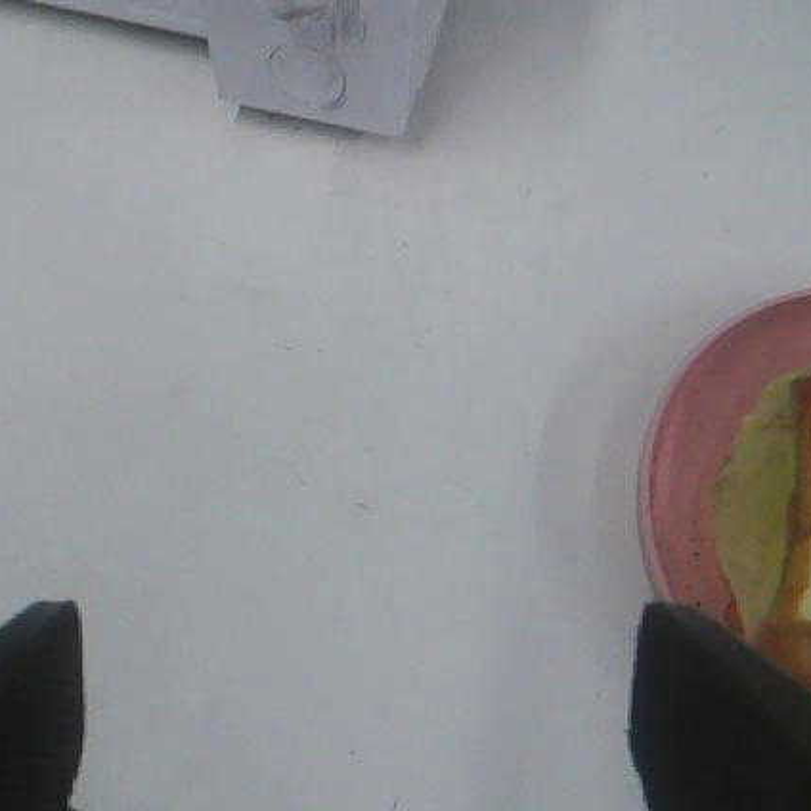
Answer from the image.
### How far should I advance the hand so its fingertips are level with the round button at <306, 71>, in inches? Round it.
14 inches

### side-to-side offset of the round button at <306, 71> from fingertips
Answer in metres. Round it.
left: 0.02 metres

